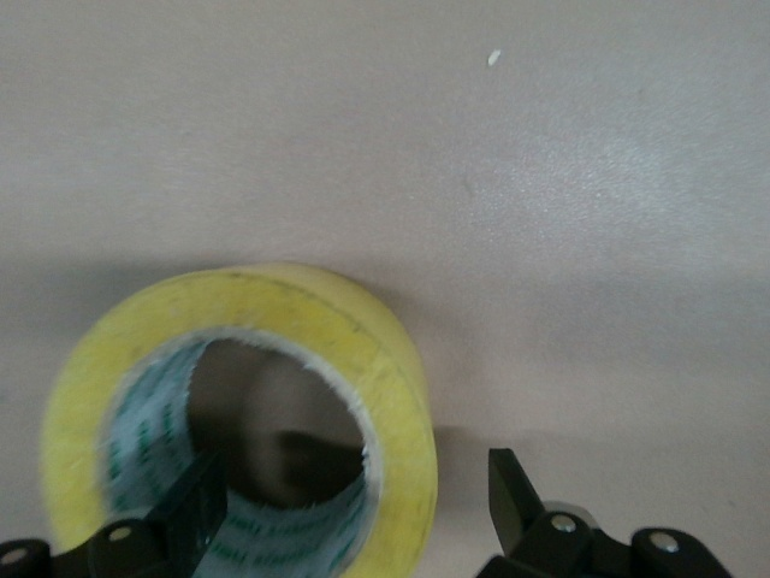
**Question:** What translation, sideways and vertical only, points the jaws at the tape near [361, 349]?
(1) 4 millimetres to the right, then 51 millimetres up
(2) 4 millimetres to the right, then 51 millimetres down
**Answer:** 1

